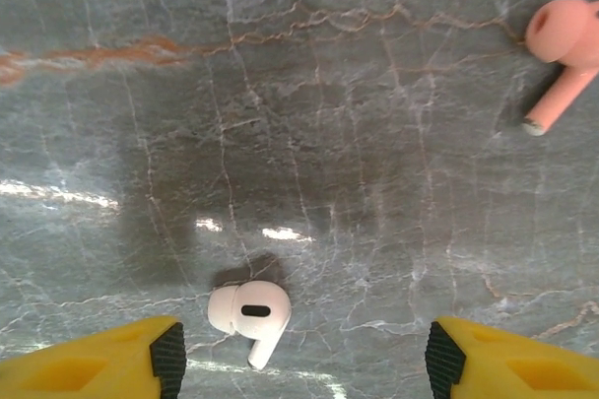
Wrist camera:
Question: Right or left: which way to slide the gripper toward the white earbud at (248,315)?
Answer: left

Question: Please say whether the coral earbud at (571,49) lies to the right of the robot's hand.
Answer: yes

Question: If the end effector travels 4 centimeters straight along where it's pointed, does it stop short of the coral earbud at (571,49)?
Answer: no

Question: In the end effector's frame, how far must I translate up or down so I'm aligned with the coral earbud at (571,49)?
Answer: 6.3 centimeters up

